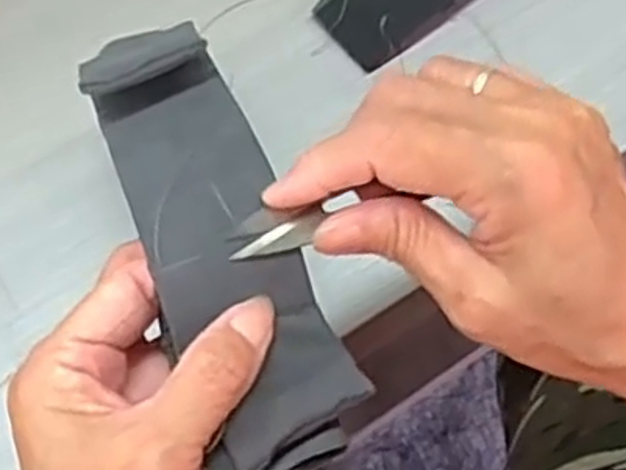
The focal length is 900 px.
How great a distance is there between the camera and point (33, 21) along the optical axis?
18.80 inches

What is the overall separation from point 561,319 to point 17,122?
30.0cm

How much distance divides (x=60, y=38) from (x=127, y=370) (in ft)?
0.830

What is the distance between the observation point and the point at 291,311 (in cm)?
27.7

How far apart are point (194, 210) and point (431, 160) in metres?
0.075

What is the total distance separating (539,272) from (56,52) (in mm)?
315

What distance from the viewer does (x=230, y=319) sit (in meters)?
0.267

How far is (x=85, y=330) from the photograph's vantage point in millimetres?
266

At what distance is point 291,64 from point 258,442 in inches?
8.68

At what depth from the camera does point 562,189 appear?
244 millimetres

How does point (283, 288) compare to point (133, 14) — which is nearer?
point (283, 288)

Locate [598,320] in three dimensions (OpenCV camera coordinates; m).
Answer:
(0.080, 0.024, 0.250)

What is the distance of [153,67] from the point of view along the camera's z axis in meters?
0.302

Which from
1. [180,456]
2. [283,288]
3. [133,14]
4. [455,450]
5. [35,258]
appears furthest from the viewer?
[455,450]

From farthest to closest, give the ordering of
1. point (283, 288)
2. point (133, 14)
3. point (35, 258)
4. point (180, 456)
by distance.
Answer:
point (133, 14) → point (35, 258) → point (283, 288) → point (180, 456)

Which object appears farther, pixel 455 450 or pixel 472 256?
pixel 455 450

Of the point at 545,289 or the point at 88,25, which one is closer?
the point at 545,289

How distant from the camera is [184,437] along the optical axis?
24.1 centimetres

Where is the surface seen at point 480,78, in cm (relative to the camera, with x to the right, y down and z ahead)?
(5.2, -4.8, 27.7)

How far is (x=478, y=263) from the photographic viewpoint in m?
0.259

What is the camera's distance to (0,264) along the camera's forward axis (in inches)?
15.66

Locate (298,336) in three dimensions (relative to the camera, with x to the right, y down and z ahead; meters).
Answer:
(-0.004, 0.031, 0.273)

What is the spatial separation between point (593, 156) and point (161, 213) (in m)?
0.129
